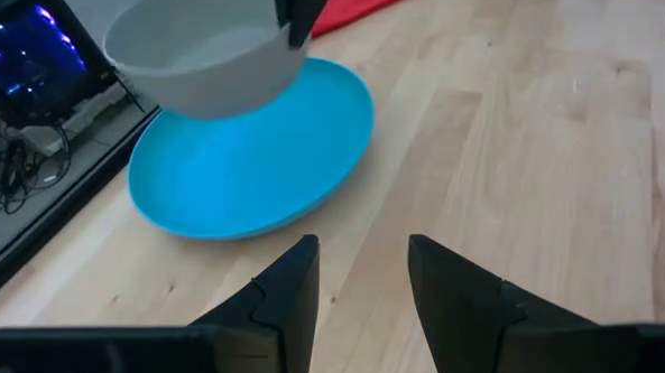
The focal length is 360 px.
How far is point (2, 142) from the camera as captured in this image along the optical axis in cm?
213.4

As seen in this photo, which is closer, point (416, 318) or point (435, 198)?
point (416, 318)

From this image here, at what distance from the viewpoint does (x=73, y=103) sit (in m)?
2.11

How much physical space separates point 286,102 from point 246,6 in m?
0.13

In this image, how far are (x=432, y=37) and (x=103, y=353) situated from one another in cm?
50.3

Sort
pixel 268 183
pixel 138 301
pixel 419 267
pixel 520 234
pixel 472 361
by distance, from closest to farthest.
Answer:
pixel 472 361 → pixel 419 267 → pixel 520 234 → pixel 138 301 → pixel 268 183

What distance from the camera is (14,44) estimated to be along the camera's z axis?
1.84 metres

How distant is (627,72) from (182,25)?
423 millimetres

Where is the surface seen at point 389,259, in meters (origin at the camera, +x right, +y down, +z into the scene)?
(0.044, 0.057, 0.281)

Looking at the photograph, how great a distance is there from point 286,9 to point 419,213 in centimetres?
18.4

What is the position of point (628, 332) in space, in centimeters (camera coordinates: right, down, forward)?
(3.0, 1.5, 3.6)

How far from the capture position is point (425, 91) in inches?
15.77

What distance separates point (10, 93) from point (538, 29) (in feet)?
7.97

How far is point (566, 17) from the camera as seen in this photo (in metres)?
0.44

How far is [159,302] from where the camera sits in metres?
0.30

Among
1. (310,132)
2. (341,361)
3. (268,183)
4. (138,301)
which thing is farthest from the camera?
(310,132)

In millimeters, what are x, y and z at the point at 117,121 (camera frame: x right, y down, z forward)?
(-1282, -387, 2153)

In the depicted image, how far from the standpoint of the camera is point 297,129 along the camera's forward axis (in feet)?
1.30

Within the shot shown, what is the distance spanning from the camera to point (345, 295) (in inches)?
10.61

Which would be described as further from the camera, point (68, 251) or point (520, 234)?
point (68, 251)

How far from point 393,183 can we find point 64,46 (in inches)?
94.90

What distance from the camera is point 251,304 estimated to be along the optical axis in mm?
64
